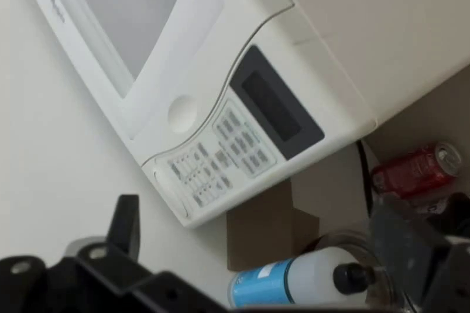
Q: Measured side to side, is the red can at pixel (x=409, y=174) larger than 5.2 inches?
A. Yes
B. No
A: B. No
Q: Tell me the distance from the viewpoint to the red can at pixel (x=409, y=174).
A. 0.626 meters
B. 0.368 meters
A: A. 0.626 meters
